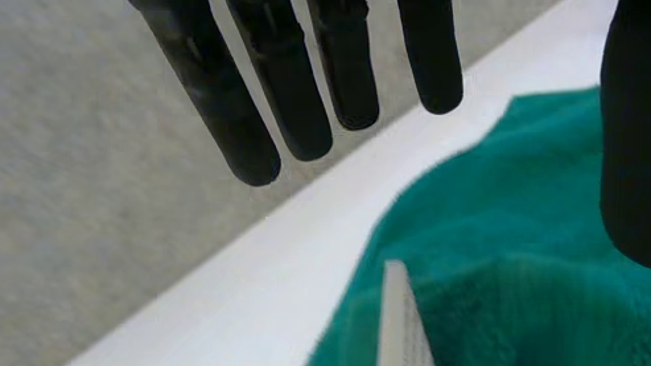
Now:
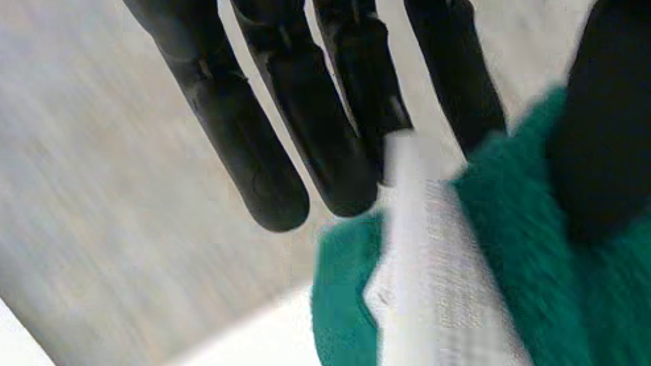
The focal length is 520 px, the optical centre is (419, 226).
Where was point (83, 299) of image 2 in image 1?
out of view
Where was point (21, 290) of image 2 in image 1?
out of view
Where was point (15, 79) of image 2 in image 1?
out of view
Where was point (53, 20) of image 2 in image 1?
out of view
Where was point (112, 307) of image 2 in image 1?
out of view
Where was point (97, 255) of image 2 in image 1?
out of view
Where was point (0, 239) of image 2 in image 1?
out of view
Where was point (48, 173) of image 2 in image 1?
out of view
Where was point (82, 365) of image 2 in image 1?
out of view
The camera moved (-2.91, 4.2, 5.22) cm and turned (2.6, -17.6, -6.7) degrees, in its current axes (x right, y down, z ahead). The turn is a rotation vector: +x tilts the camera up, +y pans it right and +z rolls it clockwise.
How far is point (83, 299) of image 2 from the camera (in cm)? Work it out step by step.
Match in image 1: out of view, so can't triangulate
Depth by eye ≈ 57.1 cm
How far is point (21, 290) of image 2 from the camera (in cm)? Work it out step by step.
Match in image 1: out of view, so can't triangulate
Depth by eye ≈ 55.5 cm
